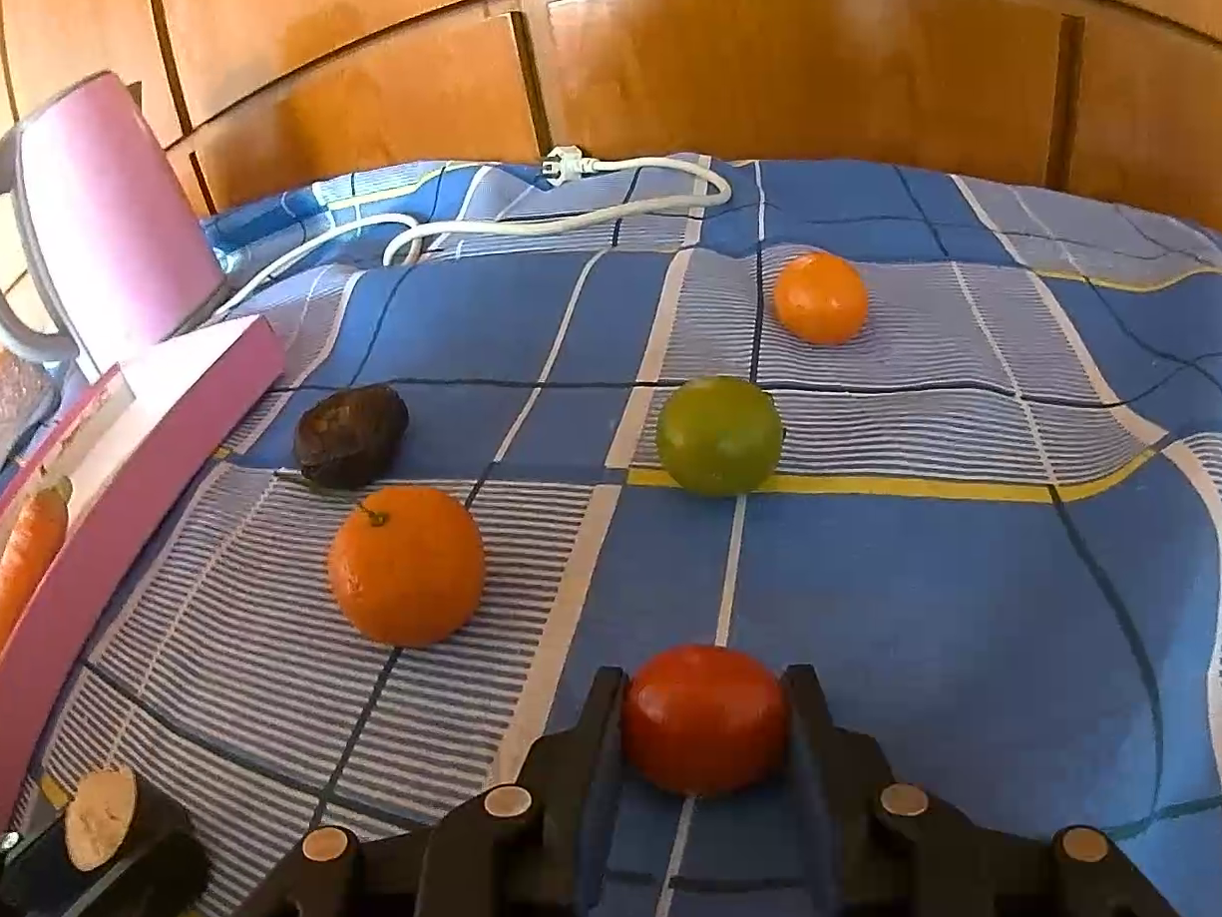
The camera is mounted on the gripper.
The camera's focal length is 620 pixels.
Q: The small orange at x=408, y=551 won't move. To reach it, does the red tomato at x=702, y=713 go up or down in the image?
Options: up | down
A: up
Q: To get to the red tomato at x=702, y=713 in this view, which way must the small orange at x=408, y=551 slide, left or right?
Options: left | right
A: right
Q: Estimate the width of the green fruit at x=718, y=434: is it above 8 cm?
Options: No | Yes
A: No
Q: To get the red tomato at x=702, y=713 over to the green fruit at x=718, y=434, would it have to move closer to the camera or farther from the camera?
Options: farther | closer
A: farther
